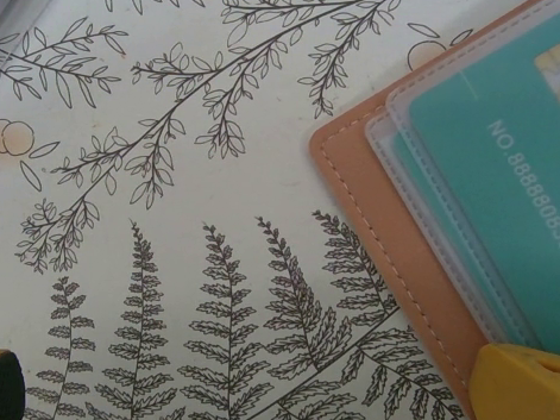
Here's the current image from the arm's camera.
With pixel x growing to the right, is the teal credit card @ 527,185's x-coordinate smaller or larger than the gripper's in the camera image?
larger
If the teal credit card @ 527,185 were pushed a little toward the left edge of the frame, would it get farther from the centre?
no
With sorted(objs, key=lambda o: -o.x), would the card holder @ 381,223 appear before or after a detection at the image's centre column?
before
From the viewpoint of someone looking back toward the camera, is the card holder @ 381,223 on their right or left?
left
